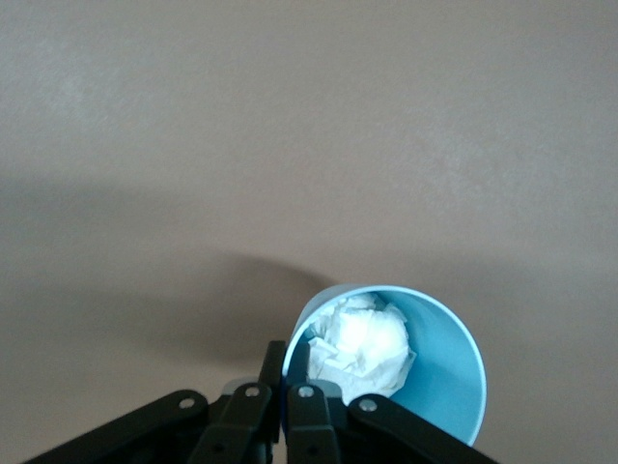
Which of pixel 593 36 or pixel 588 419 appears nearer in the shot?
pixel 593 36

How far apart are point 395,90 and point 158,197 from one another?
6.23 inches

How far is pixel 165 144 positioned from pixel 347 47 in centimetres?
12.3

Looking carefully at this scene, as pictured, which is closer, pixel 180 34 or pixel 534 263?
pixel 180 34

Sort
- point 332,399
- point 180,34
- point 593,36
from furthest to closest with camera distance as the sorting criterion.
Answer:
point 593,36 → point 180,34 → point 332,399

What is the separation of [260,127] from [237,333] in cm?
13.0

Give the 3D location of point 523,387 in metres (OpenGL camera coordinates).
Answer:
(0.151, -0.107, -0.264)

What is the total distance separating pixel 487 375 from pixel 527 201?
12.3cm

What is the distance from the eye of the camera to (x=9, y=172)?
8.52 inches

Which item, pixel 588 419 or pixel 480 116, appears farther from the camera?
pixel 588 419

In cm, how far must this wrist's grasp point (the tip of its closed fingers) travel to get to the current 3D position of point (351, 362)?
2.9

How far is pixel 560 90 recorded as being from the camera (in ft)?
0.779

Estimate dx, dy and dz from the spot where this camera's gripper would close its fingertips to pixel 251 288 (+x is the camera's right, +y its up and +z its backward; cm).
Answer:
(-2.8, 2.9, -7.4)

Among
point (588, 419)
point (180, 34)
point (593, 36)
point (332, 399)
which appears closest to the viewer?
point (332, 399)

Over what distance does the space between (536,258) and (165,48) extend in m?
0.269

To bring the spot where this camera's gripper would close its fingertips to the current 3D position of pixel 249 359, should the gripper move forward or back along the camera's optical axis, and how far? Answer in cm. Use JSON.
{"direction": "forward", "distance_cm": 8.1}

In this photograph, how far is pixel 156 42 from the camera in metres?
0.213

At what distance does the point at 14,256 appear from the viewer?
22.3 centimetres

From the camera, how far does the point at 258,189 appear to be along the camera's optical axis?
230 millimetres

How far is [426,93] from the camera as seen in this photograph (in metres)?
0.230

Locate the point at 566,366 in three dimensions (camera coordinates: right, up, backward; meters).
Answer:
(0.182, -0.093, -0.265)

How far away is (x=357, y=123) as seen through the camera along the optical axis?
22.9 centimetres

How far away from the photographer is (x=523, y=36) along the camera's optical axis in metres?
0.231

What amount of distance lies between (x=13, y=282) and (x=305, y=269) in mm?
178

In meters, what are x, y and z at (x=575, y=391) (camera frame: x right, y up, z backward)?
(0.190, -0.112, -0.268)

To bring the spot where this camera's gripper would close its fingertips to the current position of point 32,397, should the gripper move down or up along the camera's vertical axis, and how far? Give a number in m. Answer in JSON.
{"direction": "down", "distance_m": 0.040}

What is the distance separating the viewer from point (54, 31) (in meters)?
0.208
